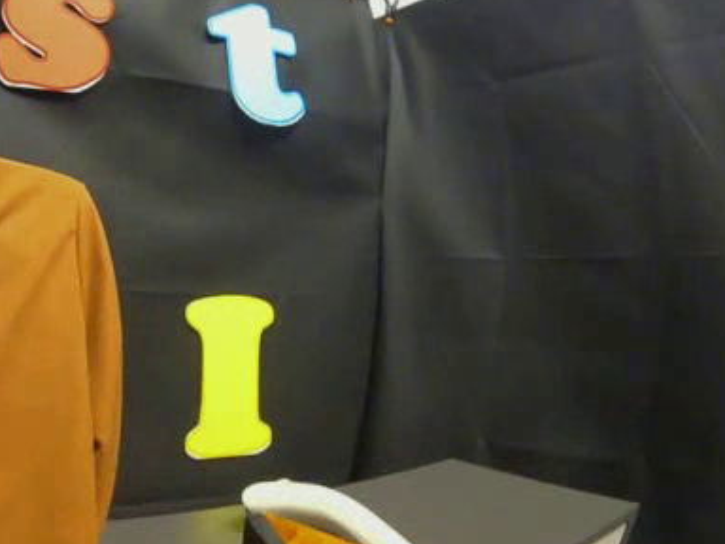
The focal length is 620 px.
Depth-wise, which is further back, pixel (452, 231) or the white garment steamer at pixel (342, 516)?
pixel (452, 231)
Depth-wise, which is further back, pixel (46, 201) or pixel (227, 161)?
pixel (227, 161)
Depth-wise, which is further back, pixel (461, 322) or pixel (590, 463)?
pixel (461, 322)
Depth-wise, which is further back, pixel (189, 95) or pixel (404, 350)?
pixel (404, 350)
